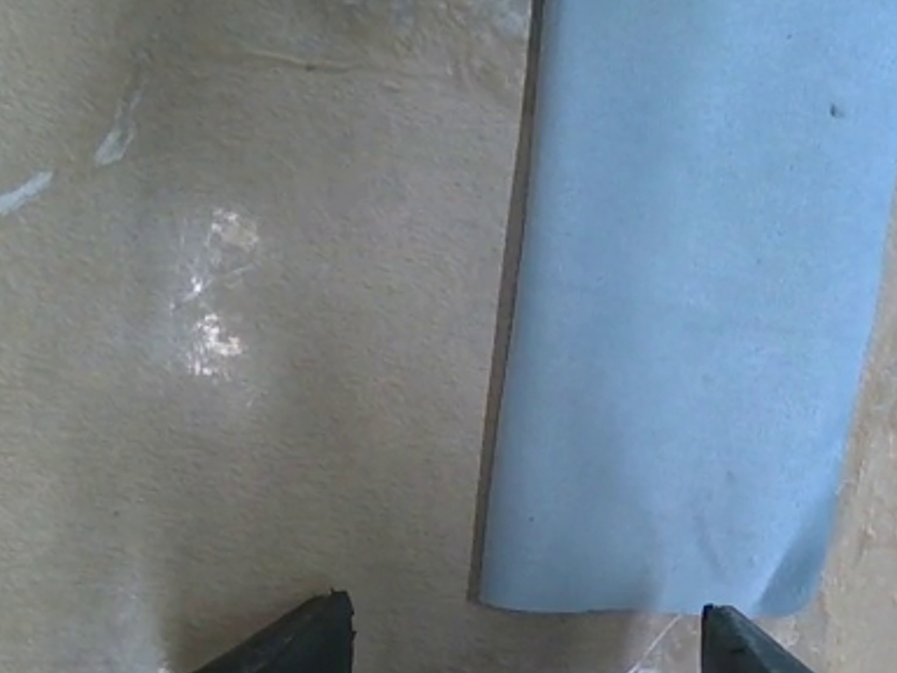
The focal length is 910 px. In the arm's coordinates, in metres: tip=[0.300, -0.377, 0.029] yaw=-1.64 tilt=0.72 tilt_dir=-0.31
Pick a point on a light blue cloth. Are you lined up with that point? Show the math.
Light blue cloth: pixel (732, 59)
Spot straight below the gripper: (511, 599)
Error right in the picture ≈ 0.039 m
Error up in the picture ≈ 0.093 m
Picture right, in the arm's axes = (cos(yaw), sin(yaw)) = (cos(-1.64), sin(-1.64)) = (-0.069, -0.998)
Picture up, in the arm's axes = (-sin(yaw), cos(yaw)) = (0.998, -0.069)
Move = error right · picture right + error up · picture up = 0.039 · (-0.069, -0.998) + 0.093 · (0.998, -0.069) = (0.090, -0.045) m
Goal = tip + move = (0.300, -0.377) + (0.090, -0.045) = (0.390, -0.422) m
Distance to move = √(0.090² + (-0.045)²) = 0.101 m
Lined up (within 0.02 m)? 0.101 ≥ 0.02, so no
